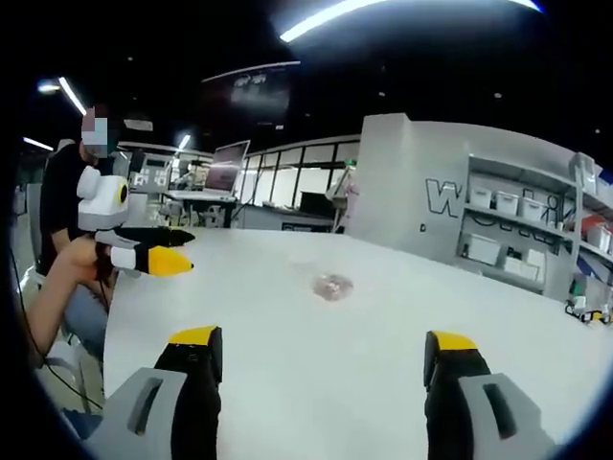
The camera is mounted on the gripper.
What distance separates pixel (308,165) from the camera? Measure in meters. Answer in a sentence. From where the picture was taken, pixel (308,165) is about 4.81 meters away.
What's the range from the camera to pixel (257,266)? Measure in meters. Answer in a sentence. The camera depth at pixel (257,266) is 0.44 meters.
Does pixel (371,131) lie farther from the camera than pixel (311,80)? yes
Depth reading at pixel (312,402)? Measure in meters. Answer in a sentence. Measured from the camera, pixel (312,402) is 0.13 meters away.
Give the depth of pixel (360,208) relative to the camera. Measure in meters. Answer in a sentence. Relative to the camera, pixel (360,208) sits at a depth of 3.14 meters.
Give me the depth of pixel (351,212). Measure in meters. Answer in a sentence. The camera depth at pixel (351,212) is 3.17 meters.
What distance is there between pixel (351,212) and pixel (371,131)? Measure in meters. Answer in a sentence. Pixel (351,212) and pixel (371,131) sit about 1.46 meters from each other.
